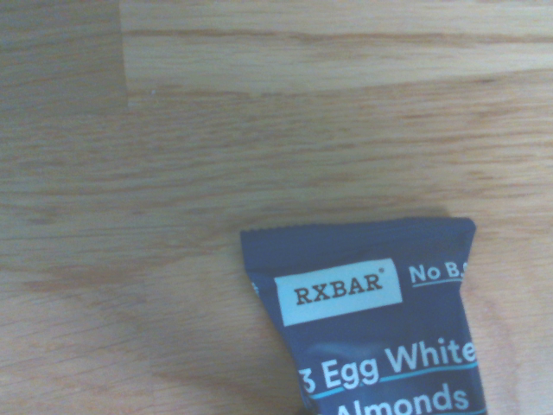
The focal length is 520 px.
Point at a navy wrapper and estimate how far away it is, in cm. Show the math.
Location: (380, 321)
Edges: (276, 327), (465, 315)
Span in pixels = √((465 − 276)² + (327 − 315)²) = 189 px
Real span ≈ 5.2 cm
Distance = focal length × real span ÷ span in pixels = 520 × 5.2 ÷ 189 = 14.3 cm
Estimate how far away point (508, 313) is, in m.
0.157
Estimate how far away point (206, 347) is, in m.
0.153
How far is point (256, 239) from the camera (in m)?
0.150
